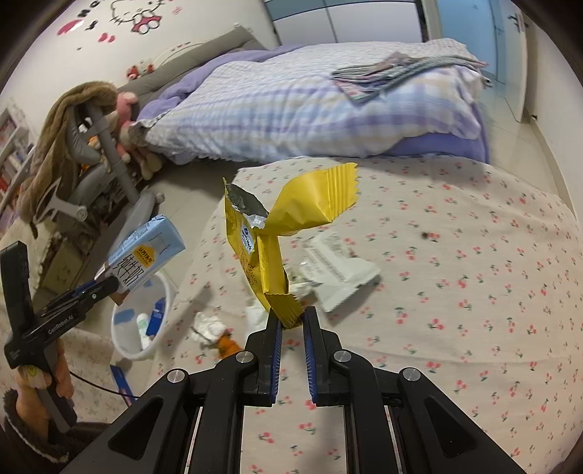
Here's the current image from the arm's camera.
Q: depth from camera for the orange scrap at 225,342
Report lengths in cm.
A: 23.5
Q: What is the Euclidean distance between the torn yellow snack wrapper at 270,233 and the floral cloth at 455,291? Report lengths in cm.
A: 22.4
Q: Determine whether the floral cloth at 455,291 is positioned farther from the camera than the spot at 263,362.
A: yes
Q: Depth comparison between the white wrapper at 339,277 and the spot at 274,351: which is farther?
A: white wrapper at 339,277
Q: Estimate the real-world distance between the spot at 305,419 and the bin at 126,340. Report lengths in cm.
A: 40.0
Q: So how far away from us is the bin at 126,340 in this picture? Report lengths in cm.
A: 35.1
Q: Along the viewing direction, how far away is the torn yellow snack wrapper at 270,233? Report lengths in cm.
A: 9.9
